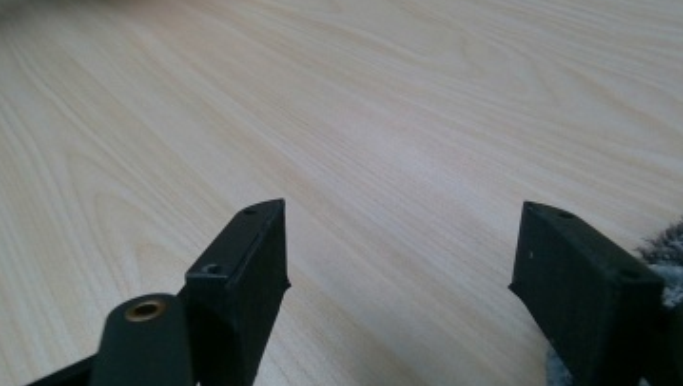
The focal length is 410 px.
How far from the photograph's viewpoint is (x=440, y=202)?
0.151 m

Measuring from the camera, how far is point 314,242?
0.496 ft

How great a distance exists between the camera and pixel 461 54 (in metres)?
0.199

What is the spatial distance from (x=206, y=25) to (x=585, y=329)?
0.261 meters

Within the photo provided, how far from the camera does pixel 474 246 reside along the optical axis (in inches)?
5.44

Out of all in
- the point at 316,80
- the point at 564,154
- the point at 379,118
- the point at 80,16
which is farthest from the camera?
the point at 80,16

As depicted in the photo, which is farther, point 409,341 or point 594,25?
point 594,25

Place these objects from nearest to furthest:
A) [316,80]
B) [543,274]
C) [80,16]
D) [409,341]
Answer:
1. [543,274]
2. [409,341]
3. [316,80]
4. [80,16]

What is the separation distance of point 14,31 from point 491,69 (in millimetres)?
326

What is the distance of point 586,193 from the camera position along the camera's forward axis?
142 millimetres

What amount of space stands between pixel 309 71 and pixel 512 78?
9.9cm

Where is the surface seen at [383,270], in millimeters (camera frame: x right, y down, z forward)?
(14, 26, 139)

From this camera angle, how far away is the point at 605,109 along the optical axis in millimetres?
162

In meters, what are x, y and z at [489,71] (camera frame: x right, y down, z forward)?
(0.069, -0.056, 0.188)

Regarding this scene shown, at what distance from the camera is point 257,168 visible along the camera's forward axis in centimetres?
17.9

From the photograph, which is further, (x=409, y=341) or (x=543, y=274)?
(x=409, y=341)

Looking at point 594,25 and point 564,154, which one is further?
point 594,25

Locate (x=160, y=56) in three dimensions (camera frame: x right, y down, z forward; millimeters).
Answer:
(-106, -80, 248)

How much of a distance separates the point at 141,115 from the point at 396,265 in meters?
0.157

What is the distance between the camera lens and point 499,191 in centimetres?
14.9

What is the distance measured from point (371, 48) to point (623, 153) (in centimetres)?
12.6

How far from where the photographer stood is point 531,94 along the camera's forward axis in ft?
0.573

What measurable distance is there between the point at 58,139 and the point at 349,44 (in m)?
0.158
